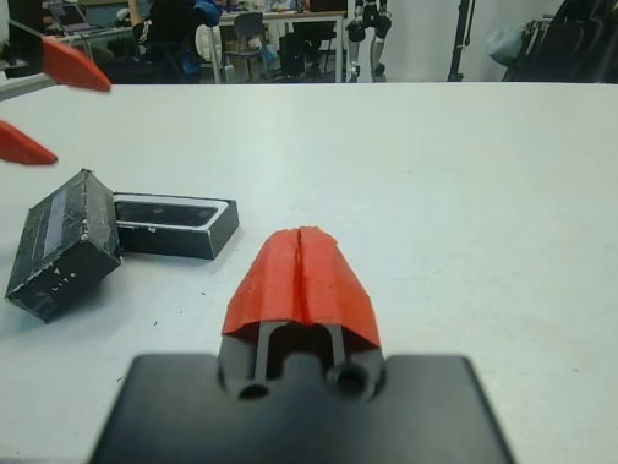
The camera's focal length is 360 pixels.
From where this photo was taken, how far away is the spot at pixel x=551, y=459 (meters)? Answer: 0.127m.
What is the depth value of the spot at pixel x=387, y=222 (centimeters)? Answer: 27.4cm.
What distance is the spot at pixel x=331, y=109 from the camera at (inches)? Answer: 21.4in.
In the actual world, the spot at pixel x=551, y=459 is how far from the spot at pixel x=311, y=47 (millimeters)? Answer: 3938mm.
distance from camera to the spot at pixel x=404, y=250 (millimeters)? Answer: 242mm.
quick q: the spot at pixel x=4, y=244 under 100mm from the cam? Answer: No.
